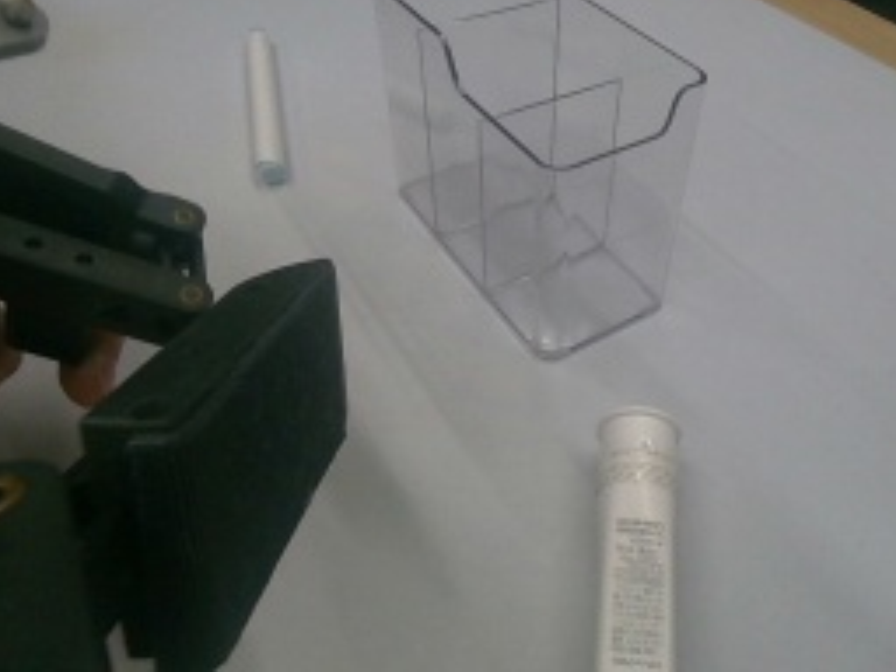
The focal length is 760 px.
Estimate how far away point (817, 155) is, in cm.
39.4
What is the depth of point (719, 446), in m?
0.256
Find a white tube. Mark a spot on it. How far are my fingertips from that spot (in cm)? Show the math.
Where the fingertips would meet: at (613, 296), depth ≈ 11.2 cm
White tube: at (628, 530), depth ≈ 20.8 cm
Forward = object depth - fingertip depth = 20.8 - 11.2 = 9.6 cm
Right of the fingertips ≈ 1.2 cm
Down from the fingertips ≈ 7.0 cm
Total distance = √(forward² + right² + down²) = √(9.6² + 1.2² + 7.0²) = 11.9 cm
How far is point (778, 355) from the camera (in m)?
0.288
